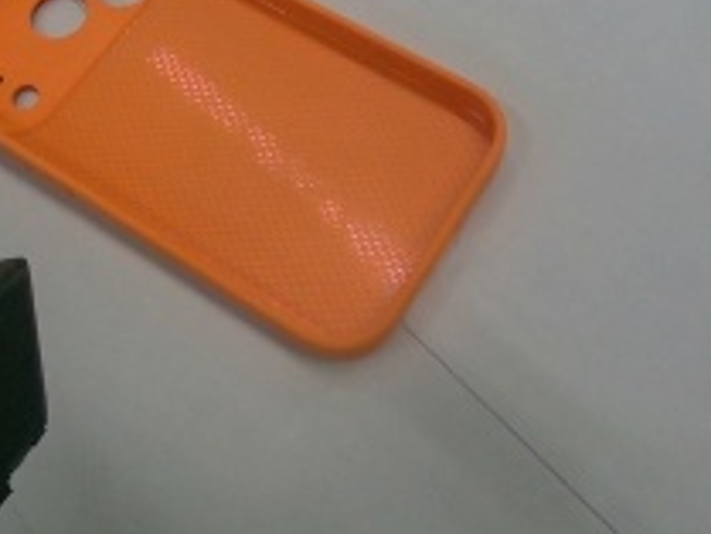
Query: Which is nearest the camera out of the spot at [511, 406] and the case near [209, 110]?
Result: spot at [511, 406]
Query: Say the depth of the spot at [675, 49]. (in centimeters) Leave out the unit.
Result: 19.2
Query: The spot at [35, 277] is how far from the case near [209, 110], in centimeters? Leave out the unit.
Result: 6.1
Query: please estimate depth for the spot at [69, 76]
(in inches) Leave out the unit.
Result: 7.8
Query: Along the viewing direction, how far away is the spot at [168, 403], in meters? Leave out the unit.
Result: 0.170
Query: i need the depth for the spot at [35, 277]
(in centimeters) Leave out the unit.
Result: 18.2
